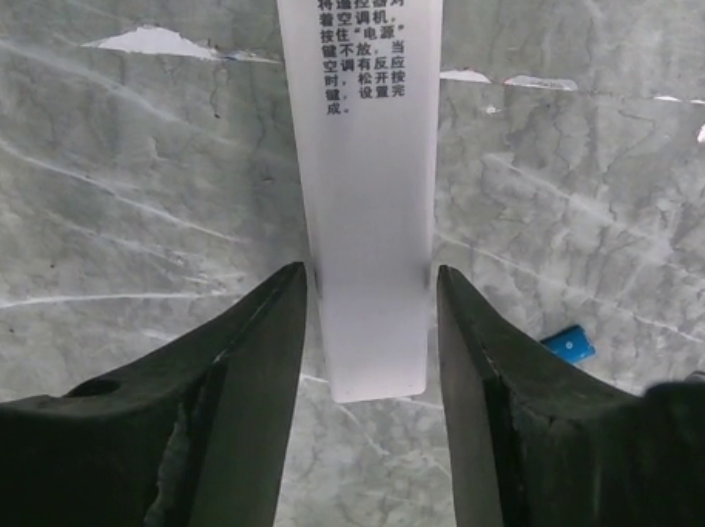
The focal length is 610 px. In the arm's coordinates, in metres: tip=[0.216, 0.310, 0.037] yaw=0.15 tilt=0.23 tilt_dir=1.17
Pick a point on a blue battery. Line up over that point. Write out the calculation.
Blue battery: at (571, 344)
Spot straight below the gripper: (367, 281)
Error right in the picture: about 0.070 m
Error up in the picture: about -0.059 m
Picture right, in the arm's axes = (cos(yaw), sin(yaw)) = (cos(0.15), sin(0.15)) = (0.989, 0.149)
Picture up, in the arm's axes = (-sin(yaw), cos(yaw)) = (-0.149, 0.989)
Move = error right * picture right + error up * picture up = 0.070 * (0.989, 0.149) + (-0.059) * (-0.149, 0.989) = (0.078, -0.048) m
Target = tip + move = (0.216, 0.310) + (0.078, -0.048) = (0.294, 0.262) m
Length of the move = sqrt(0.078^2 + (-0.048)^2) = 0.092 m
Lined up before the move (within 0.02 m)? 0.092 >= 0.02, so no
